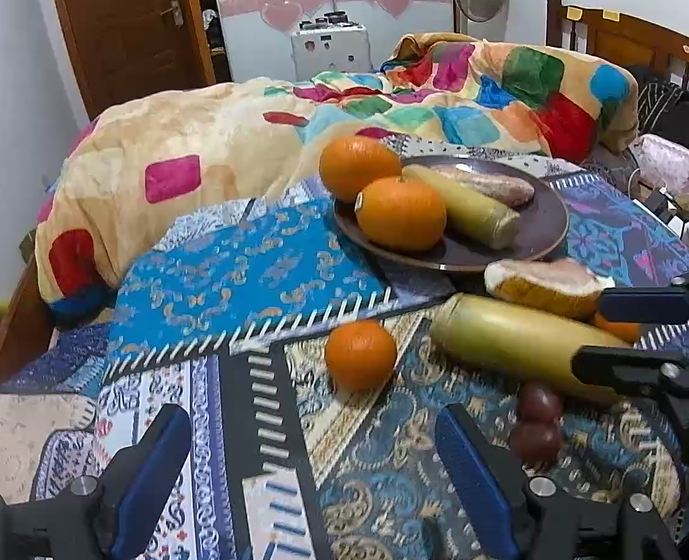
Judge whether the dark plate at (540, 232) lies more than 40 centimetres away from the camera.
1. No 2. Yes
1.
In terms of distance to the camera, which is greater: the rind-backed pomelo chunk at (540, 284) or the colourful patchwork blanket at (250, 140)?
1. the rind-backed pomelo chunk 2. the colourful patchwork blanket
2.
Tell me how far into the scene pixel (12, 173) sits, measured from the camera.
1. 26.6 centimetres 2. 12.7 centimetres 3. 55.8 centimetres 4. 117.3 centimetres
4.
